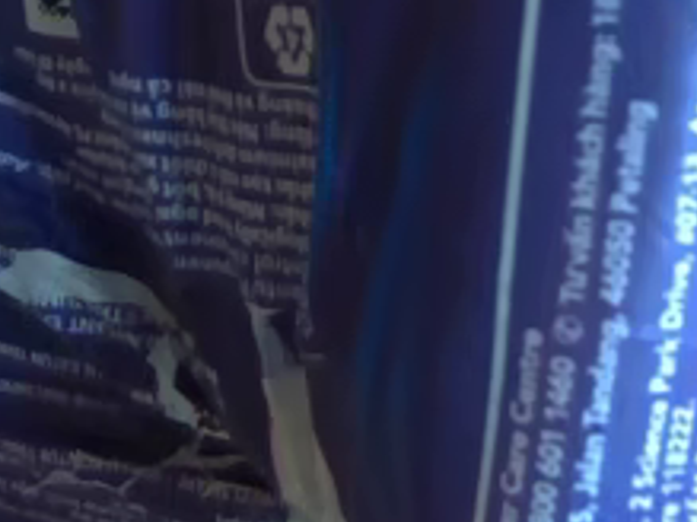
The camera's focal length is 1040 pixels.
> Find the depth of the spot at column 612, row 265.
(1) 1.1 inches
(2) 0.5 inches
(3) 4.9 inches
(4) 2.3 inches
(4)
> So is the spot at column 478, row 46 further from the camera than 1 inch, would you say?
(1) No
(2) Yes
(2)
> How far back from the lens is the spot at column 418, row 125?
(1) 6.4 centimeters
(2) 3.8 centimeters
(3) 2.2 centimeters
(1)
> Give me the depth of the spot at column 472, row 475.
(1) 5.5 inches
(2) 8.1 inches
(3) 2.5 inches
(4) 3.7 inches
(3)
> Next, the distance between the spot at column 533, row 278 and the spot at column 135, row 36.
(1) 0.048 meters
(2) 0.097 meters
(1)
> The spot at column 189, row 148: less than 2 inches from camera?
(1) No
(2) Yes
(1)
